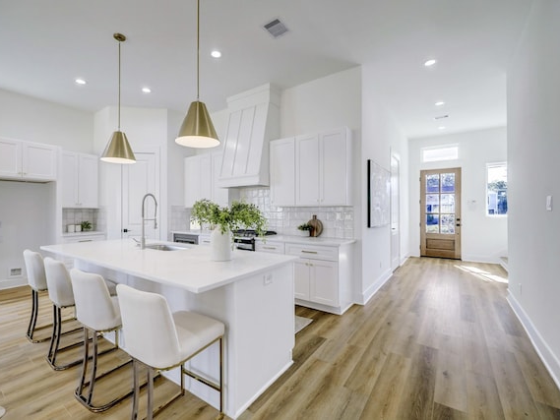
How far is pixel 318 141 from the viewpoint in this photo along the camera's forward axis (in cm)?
375

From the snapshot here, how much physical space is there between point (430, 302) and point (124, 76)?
17.9ft

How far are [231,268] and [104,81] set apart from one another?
157 inches

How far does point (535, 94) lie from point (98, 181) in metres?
6.42

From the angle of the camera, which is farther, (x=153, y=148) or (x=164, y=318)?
(x=153, y=148)

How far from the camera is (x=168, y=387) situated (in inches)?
78.0

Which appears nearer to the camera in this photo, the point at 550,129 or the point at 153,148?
the point at 550,129

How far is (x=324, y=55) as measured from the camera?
3.43 m

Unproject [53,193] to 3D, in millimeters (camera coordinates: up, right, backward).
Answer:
(291, -3937, -4494)

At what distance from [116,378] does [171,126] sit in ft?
14.5

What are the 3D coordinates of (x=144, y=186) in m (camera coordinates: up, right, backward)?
(0.46, -2.63, -5.07)

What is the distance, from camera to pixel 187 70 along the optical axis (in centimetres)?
378

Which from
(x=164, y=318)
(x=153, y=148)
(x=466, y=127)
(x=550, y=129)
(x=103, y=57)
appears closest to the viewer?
(x=164, y=318)

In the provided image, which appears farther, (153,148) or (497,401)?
(153,148)

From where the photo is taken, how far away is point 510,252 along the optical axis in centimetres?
369

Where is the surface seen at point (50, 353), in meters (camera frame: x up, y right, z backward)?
(-1.27, -2.03, -2.28)

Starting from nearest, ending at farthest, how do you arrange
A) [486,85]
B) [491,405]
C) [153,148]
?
[491,405], [486,85], [153,148]

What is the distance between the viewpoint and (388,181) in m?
4.99

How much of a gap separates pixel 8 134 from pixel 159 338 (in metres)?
5.17

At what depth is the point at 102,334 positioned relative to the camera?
2658mm

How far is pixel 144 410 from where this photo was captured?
5.73 ft

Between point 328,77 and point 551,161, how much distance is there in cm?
274

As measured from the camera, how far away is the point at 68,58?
3.37 metres
